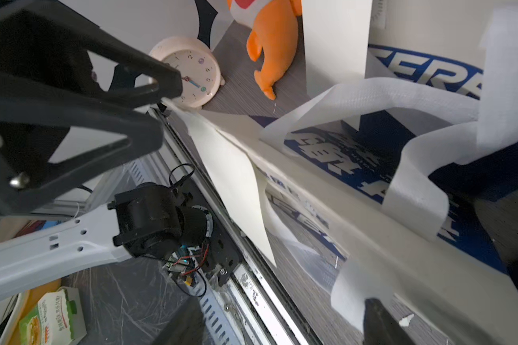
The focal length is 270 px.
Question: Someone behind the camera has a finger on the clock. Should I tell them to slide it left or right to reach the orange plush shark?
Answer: right

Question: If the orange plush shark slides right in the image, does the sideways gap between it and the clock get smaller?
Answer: no

